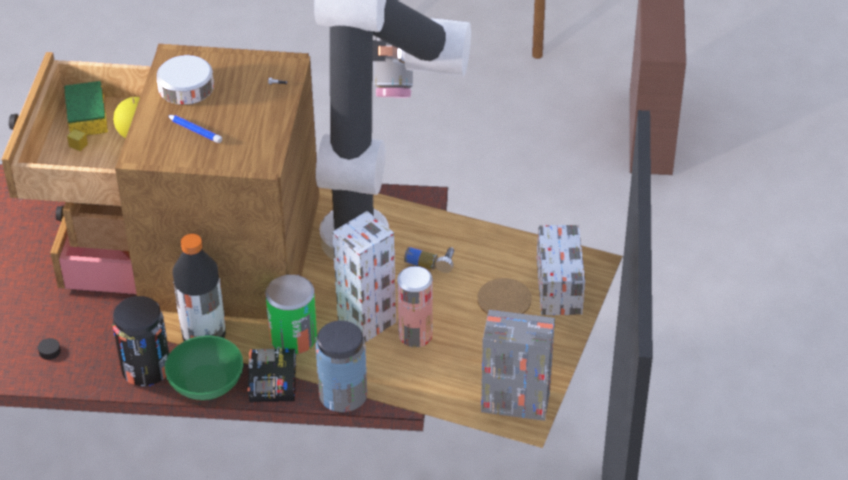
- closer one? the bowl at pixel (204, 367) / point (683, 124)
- the bowl at pixel (204, 367)
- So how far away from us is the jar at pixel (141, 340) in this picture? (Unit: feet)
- 8.8 feet
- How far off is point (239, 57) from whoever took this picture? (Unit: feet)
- 9.3 feet
